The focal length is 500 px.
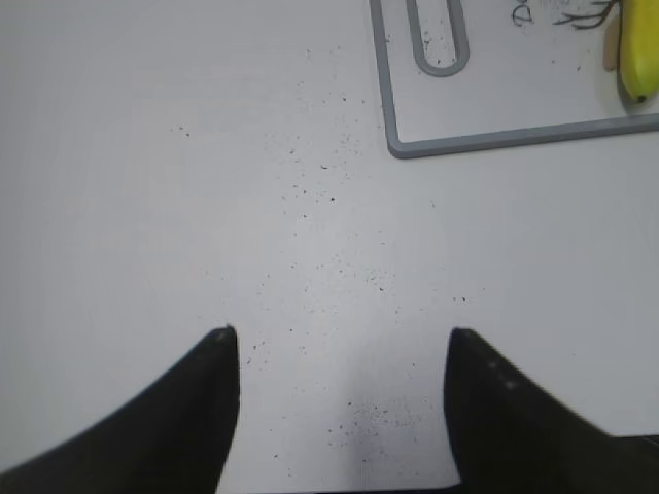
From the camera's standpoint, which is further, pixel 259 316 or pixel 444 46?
pixel 444 46

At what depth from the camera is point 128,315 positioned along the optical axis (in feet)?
1.15

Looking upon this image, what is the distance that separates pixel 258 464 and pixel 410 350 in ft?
0.39

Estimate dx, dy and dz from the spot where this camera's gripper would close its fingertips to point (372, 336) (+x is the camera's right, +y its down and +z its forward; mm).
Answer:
(24, 36, 215)

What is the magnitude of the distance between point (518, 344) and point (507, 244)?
0.216 feet

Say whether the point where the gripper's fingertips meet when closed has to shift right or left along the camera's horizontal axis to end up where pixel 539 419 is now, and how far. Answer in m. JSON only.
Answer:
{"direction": "right", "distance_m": 0.030}

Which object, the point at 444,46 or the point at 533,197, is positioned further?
the point at 444,46

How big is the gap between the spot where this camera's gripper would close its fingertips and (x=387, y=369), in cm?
21.9

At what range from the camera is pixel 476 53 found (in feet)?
1.23

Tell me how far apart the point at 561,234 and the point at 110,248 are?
1.031 ft

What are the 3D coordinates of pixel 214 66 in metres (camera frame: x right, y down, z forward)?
(-0.092, -0.130, 0.397)

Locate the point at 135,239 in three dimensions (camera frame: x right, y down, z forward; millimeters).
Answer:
(-142, 5, 366)

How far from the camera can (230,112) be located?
1.266ft

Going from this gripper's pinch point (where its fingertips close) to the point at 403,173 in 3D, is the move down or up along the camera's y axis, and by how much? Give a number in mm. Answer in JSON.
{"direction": "up", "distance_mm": 75}

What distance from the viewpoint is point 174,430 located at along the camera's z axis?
77 millimetres

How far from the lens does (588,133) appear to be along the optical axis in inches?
13.89

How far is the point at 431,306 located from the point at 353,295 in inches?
2.07

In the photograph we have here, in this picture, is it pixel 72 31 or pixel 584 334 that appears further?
pixel 72 31

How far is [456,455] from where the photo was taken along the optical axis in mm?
111

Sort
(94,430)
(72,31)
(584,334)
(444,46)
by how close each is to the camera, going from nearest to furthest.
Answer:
(94,430)
(584,334)
(444,46)
(72,31)

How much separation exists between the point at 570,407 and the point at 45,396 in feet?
1.11

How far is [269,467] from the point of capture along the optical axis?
0.32 meters

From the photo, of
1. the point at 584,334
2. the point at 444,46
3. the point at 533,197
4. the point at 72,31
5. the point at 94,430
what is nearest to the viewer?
the point at 94,430

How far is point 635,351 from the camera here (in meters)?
0.32

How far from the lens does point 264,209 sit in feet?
1.19

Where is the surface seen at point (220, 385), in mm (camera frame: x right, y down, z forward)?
(-22, 31, 102)

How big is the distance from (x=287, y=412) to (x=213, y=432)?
24.1cm
